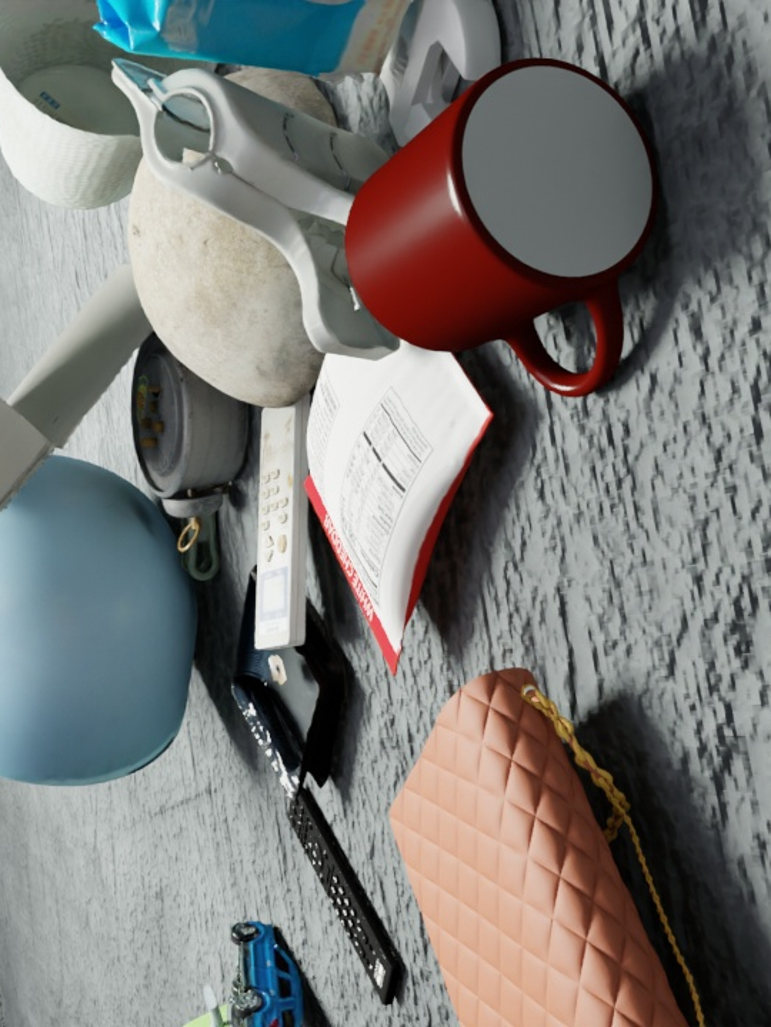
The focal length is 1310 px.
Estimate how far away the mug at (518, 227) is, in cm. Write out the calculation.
Edges: (548, 58), (548, 389)
Actual size: about 11.0 cm
Apparent size = 389 - 58 = 331 px
Distance from the camera = focal length * actual size / apparent size = 1310 * 11.0 / 331 = 43.5 cm
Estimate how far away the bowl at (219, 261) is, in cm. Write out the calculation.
Edges: (252, 69), (232, 398)
Actual size: about 17.1 cm
Apparent size = sqrt((252 - 232)^2 + (398 - 69)^2) = 330 px
Distance from the camera = focal length * actual size / apparent size = 1310 * 17.1 / 330 = 67.9 cm
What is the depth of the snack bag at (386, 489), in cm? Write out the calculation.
Edges: (410, 345), (391, 671)
Actual size: about 14.4 cm
Apparent size = sqrt((410 - 391)^2 + (671 - 345)^2) = 327 px
Distance from the camera = focal length * actual size / apparent size = 1310 * 14.4 / 327 = 57.7 cm
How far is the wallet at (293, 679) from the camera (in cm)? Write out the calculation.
Edges: (314, 609), (284, 786)
Actual size: about 10.2 cm
Apparent size = sqrt((314 - 284)^2 + (786 - 609)^2) = 180 px
Distance from the camera = focal length * actual size / apparent size = 1310 * 10.2 / 180 = 74.2 cm
